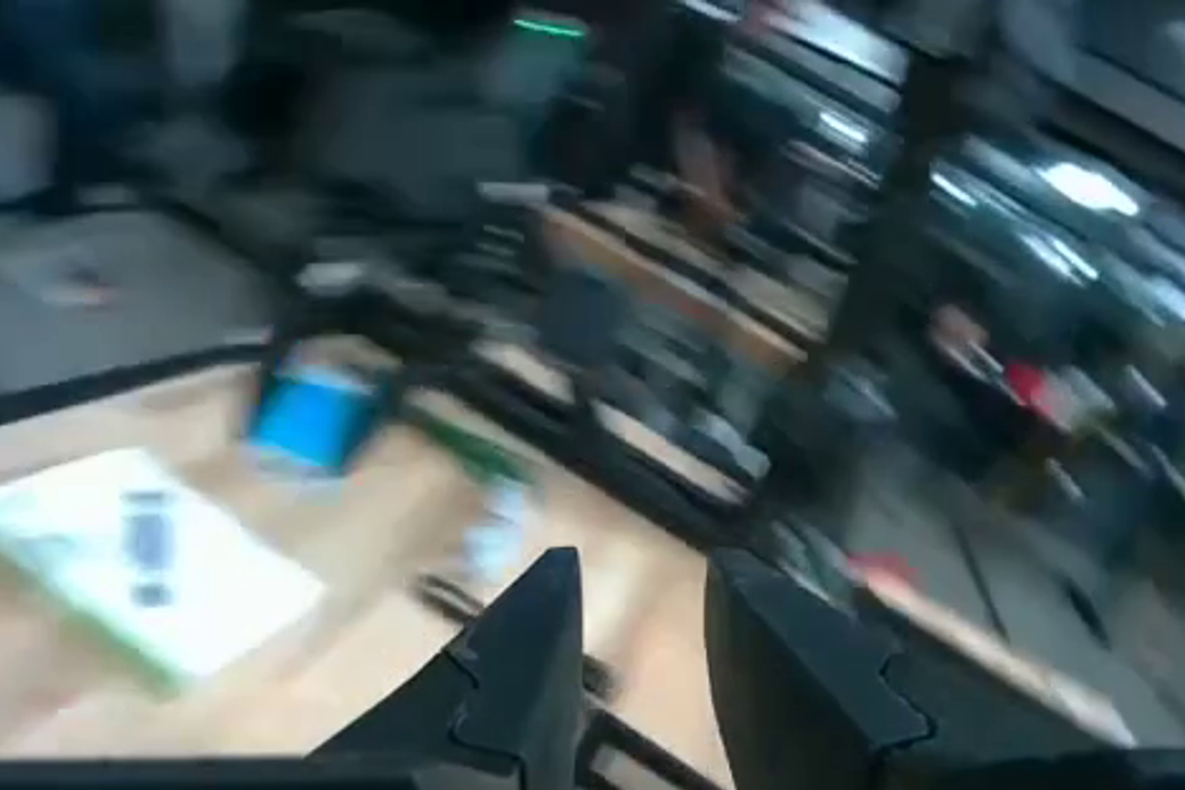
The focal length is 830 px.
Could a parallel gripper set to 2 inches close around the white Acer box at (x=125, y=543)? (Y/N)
N.
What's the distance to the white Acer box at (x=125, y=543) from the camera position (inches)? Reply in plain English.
The picture puts the white Acer box at (x=125, y=543) at a depth of 13.2 inches.
